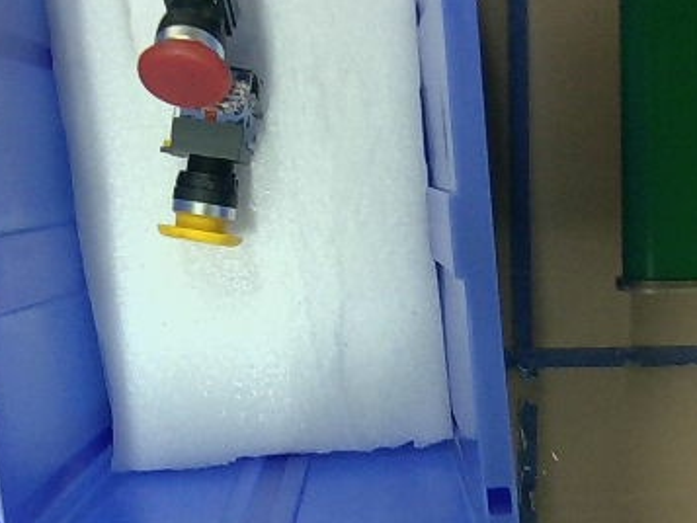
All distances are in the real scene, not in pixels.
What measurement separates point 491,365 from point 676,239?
111 mm

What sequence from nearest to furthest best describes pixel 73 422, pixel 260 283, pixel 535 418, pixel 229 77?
pixel 229 77
pixel 73 422
pixel 260 283
pixel 535 418

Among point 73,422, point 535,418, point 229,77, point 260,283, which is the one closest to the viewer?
point 229,77

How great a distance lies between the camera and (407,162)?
426mm

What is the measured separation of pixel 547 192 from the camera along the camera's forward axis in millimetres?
457

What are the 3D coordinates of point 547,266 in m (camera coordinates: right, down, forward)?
(0.099, 0.003, 0.460)

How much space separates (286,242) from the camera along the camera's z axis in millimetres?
430

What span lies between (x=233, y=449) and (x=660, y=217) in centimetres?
22.1

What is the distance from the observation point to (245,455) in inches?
17.16

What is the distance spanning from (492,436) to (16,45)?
0.261m

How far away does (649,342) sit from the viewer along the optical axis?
0.462m

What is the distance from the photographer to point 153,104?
427 millimetres

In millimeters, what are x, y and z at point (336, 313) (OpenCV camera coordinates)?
(-6, 25, 431)

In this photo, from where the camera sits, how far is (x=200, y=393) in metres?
0.434

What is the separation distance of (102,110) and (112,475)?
177 mm

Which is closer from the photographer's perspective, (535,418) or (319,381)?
(319,381)

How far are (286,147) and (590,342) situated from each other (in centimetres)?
18.2

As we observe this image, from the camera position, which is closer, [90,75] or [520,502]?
[90,75]

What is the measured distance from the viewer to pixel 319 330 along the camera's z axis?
0.432 m

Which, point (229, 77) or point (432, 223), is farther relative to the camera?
point (432, 223)

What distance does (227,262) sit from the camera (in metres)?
0.430

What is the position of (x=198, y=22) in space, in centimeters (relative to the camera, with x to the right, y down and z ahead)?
(-6.2, -9.9, 37.5)

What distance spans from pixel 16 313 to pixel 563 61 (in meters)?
0.282
